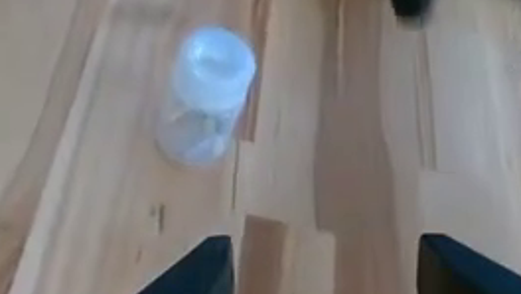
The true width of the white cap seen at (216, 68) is 3.1 cm.
